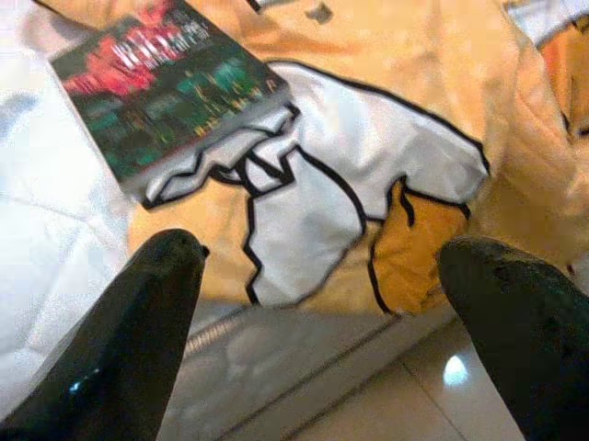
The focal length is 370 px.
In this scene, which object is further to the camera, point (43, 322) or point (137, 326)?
point (43, 322)

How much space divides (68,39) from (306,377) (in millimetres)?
454

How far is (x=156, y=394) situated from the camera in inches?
2.83

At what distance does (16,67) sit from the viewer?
359 mm

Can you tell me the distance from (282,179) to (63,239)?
15.0 cm

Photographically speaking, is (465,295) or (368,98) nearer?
(465,295)

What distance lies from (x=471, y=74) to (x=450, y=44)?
0.031 meters

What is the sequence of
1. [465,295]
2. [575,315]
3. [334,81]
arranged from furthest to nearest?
[334,81]
[465,295]
[575,315]

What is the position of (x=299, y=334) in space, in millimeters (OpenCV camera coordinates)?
(3, 109, 348)

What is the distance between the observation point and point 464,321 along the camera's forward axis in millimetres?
93

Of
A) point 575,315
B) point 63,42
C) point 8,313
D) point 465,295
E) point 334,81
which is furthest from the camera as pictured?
point 63,42

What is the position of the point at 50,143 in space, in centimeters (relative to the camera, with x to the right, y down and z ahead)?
(-18.7, -5.7, 28.3)

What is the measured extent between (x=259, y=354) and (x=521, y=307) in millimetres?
289

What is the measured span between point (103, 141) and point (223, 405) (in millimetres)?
258

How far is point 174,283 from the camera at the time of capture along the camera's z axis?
79 mm

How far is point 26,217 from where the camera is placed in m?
0.250

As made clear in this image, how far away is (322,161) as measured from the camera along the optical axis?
26.3 cm

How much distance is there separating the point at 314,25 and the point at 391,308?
0.830 feet

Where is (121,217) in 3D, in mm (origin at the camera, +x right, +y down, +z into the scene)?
(-118, 0, 252)

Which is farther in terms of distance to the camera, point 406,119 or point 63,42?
point 63,42

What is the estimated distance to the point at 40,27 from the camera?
41.2 cm

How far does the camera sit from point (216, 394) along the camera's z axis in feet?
1.086

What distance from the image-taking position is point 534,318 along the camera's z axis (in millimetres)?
68
